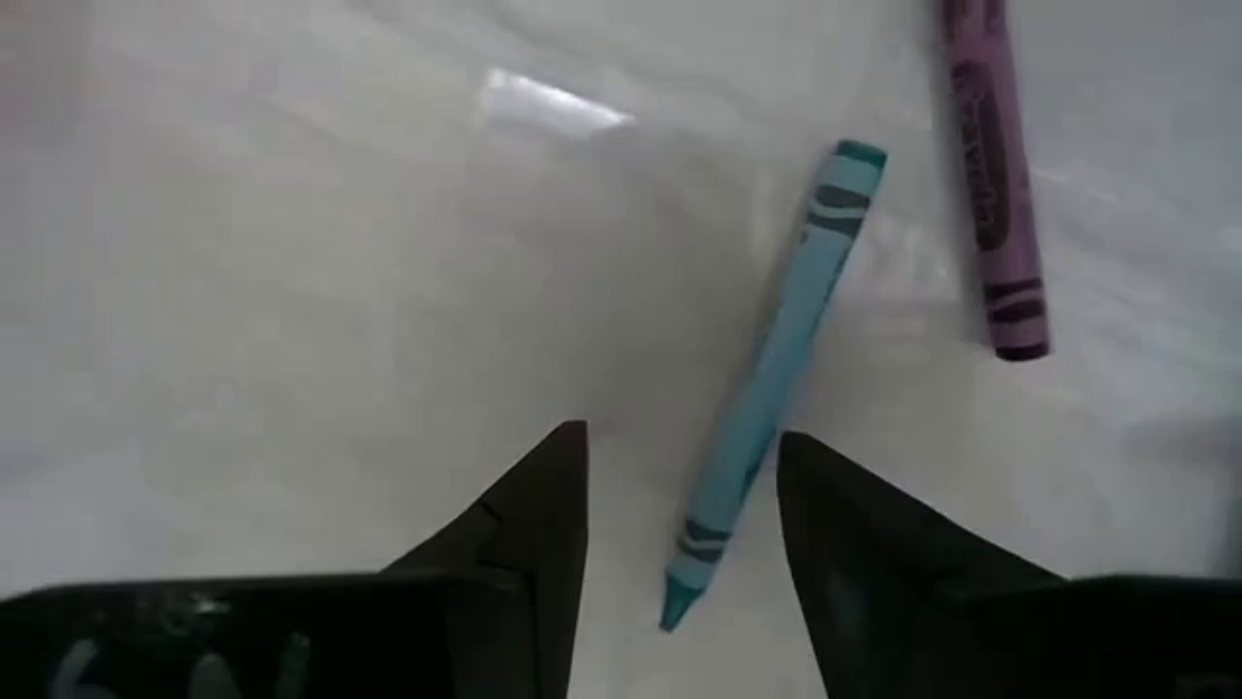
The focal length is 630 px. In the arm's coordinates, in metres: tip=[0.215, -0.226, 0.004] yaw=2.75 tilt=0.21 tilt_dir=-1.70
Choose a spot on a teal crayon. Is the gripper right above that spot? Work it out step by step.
Teal crayon: at (775, 406)
Spot straight below the gripper: (685, 449)
Gap right in the picture ≈ 0.015 m
Gap up in the picture ≈ 0.008 m
Picture right, in the arm's axes = (cos(yaw), sin(yaw)) = (cos(2.75), sin(2.75)) = (-0.924, 0.382)
Picture up, in the arm's axes = (-sin(yaw), cos(yaw)) = (-0.382, -0.924)
Move = gap right × picture right + gap up × picture up = 0.015 × (-0.924, 0.382) + 0.008 × (-0.382, -0.924) = (-0.017, -0.002) m
Target = tip + move = (0.215, -0.226) + (-0.017, -0.002) = (0.198, -0.228) m
Distance to move = √((-0.017)² + (-0.002)²) = 0.017 m
Lined up (within 0.02 m)? 0.017 < 0.02, so yes
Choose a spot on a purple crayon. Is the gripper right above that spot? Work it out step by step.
Purple crayon: at (994, 185)
Spot straight below the gripper: (685, 449)
Gap right in the picture ≈ 0.048 m
Gap up in the picture ≈ 0.046 m
Picture right, in the arm's axes = (cos(yaw), sin(yaw)) = (cos(2.75), sin(2.75)) = (-0.924, 0.382)
Picture up, in the arm's axes = (-sin(yaw), cos(yaw)) = (-0.382, -0.924)
Move = gap right × picture right + gap up × picture up = 0.048 × (-0.924, 0.382) + 0.046 × (-0.382, -0.924) = (-0.062, -0.024) m
Target = tip + move = (0.215, -0.226) + (-0.062, -0.024) = (0.153, -0.250) m
Distance to move = √((-0.062)² + (-0.024)²) = 0.066 m
Lined up (within 0.02 m)? 0.066 ≥ 0.02, so no
